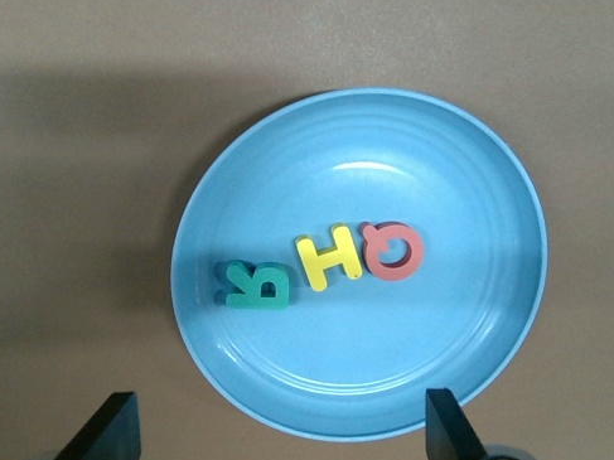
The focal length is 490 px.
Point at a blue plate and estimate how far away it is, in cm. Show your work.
Location: (482, 330)
Opposite edges: (172, 265), (546, 265)
Size in pixels = 546 − 172 = 374 px
Real size ≈ 19.5 cm
Depth = focal length × real size ÷ size in pixels = 490 × 19.5 ÷ 374 = 25.5 cm
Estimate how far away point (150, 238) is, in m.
0.261
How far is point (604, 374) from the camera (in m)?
0.315
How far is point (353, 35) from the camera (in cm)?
24.4
